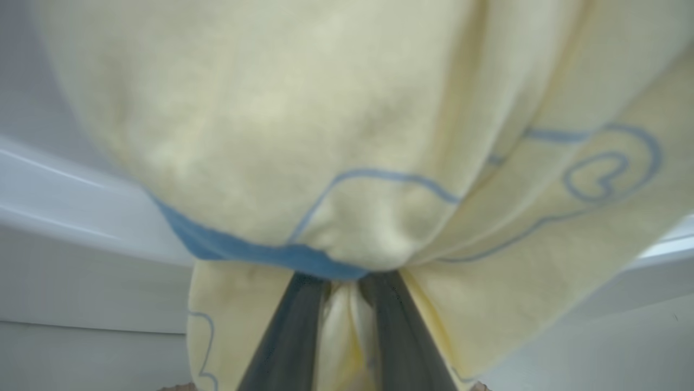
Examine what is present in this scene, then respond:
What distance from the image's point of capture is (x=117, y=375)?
211 millimetres

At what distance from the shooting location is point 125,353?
0.22m

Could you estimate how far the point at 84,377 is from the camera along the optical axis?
203 millimetres

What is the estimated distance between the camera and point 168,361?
0.748 feet

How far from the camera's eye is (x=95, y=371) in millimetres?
207

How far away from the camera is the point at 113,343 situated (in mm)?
220

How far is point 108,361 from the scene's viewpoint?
0.21 metres

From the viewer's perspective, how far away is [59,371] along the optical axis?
0.20m
